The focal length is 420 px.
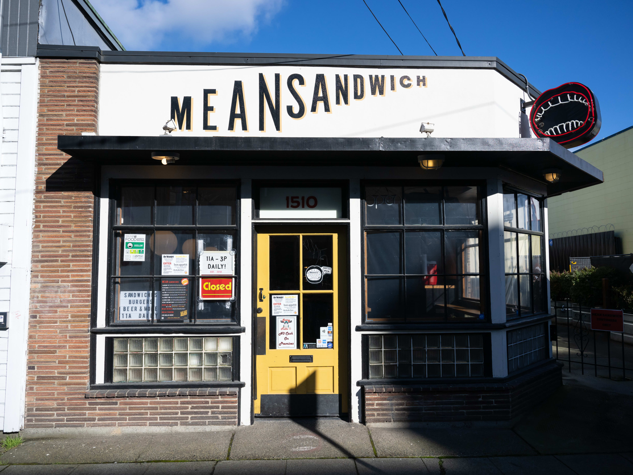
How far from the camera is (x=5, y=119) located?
5.10 meters

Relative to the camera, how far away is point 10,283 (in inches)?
195

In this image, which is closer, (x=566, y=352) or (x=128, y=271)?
(x=128, y=271)

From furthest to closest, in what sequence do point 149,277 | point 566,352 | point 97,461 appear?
point 566,352 > point 149,277 > point 97,461

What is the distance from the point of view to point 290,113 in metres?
5.46

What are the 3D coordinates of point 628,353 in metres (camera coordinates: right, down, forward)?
(6.91, 2.56, 9.22)

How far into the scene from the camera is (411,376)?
17.4ft

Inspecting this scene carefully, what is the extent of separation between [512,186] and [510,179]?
0.50 feet

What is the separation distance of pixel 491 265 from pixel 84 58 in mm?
5816

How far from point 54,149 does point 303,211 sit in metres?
3.15

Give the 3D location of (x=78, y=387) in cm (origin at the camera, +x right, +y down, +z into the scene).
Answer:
(-284, 179, 498)

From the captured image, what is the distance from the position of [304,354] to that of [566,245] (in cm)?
1705

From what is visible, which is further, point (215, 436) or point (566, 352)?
point (566, 352)

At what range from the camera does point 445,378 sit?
527 centimetres

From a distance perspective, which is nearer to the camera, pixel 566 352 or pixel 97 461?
pixel 97 461

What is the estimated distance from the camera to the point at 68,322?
5016 mm

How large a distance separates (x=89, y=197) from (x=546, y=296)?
6.70 metres

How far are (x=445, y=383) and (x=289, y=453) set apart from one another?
211cm

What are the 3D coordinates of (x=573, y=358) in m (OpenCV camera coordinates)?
(5.28, 2.49, 8.57)

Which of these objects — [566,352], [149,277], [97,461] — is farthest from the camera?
[566,352]

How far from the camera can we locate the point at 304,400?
5.28 meters

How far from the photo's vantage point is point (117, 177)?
5.27m

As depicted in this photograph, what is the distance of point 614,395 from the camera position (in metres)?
6.21
